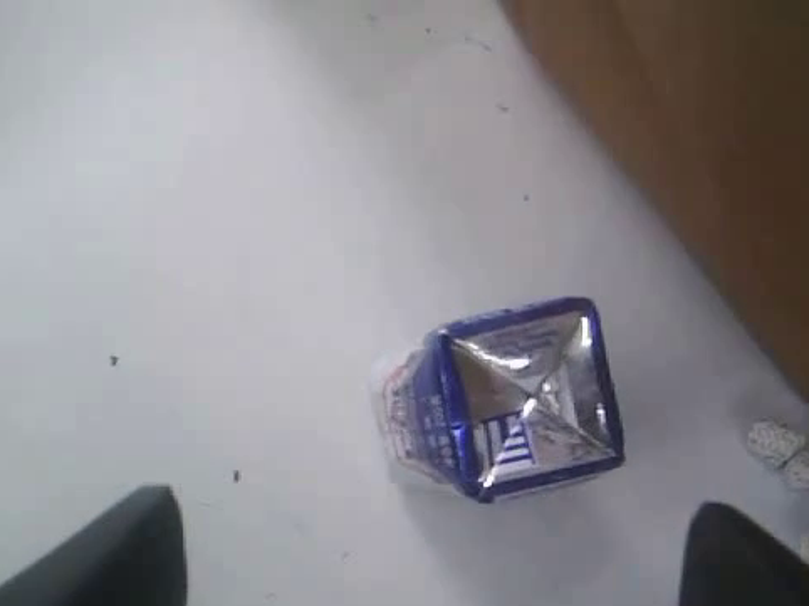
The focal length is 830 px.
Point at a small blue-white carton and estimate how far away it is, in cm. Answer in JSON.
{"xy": [511, 403], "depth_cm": 19.7}
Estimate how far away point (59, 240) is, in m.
0.29
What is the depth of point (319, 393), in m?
0.30
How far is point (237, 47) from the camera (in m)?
0.31
